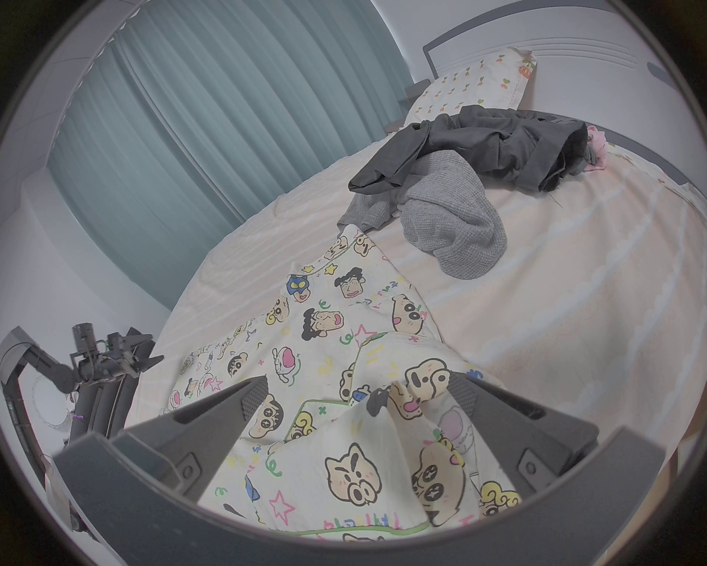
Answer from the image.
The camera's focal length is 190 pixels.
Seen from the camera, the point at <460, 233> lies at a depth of 15.7 cm.
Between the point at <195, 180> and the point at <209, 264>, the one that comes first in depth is the point at <209, 264>.
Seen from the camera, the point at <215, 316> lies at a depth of 43.4 cm.
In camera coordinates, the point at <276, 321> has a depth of 27.8 cm.
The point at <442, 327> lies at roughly 16.8 cm from the camera.
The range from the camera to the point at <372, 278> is 24.6 cm.
